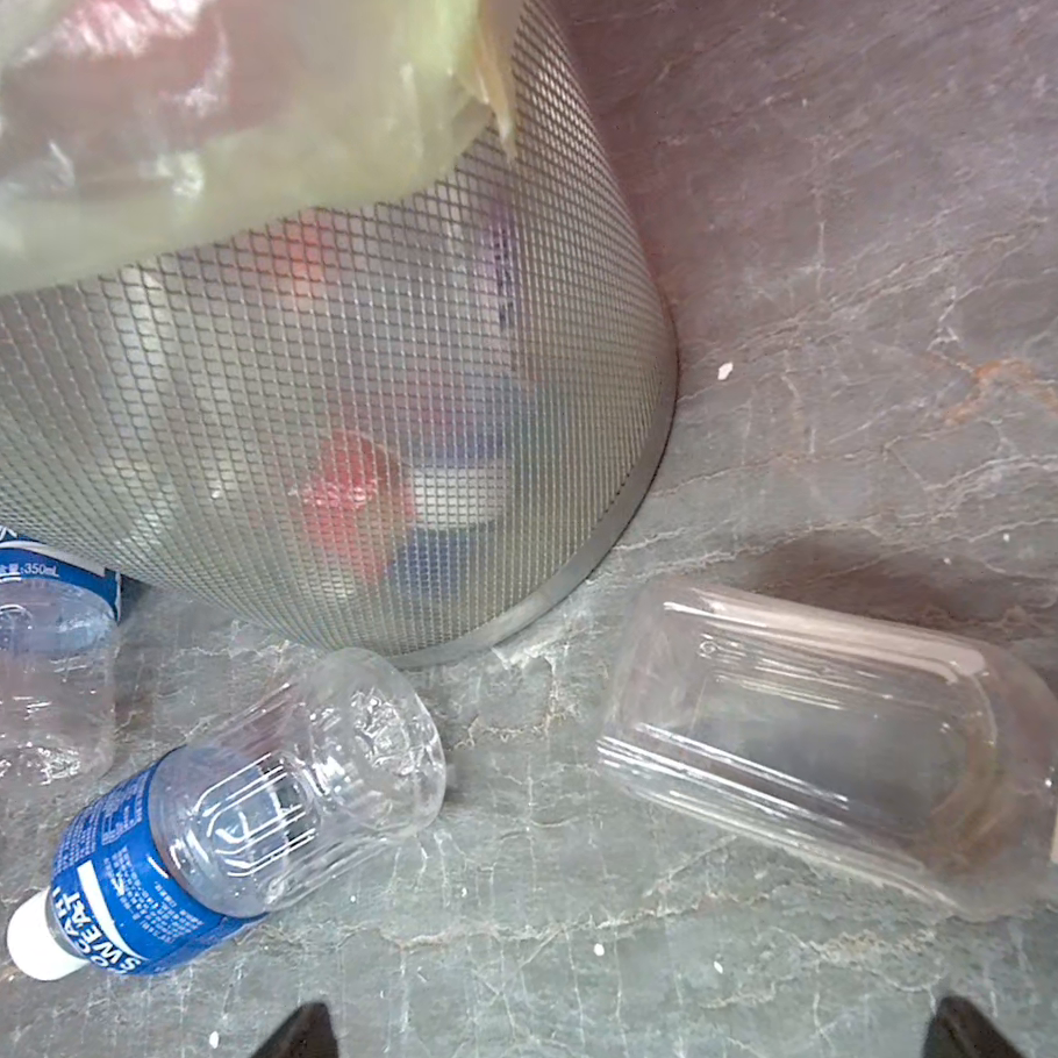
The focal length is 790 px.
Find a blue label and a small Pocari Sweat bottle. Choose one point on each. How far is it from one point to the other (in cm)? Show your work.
Blue label: pixel (133, 923), depth ≈ 25.1 cm
Small Pocari Sweat bottle: pixel (264, 807), depth ≈ 24.3 cm
Difference in the image plane ≈ 5.9 cm
Depth difference = 25.1 - 24.3 = 0.8 cm
Straight-line distance = √(difference in the image plane² + depth difference²) = √(5.9² + 0.8²) = 6.0 cm
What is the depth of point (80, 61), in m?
0.094
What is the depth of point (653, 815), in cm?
25.5
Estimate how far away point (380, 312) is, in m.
0.182
